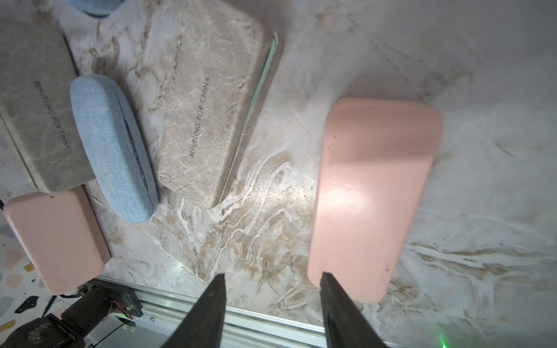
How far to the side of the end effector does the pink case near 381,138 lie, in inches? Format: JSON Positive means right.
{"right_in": 2.7}
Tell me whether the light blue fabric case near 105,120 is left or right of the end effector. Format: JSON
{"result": "left"}
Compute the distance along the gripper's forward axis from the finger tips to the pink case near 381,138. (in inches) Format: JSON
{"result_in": 2.3}
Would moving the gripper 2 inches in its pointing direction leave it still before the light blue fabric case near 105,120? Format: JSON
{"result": true}
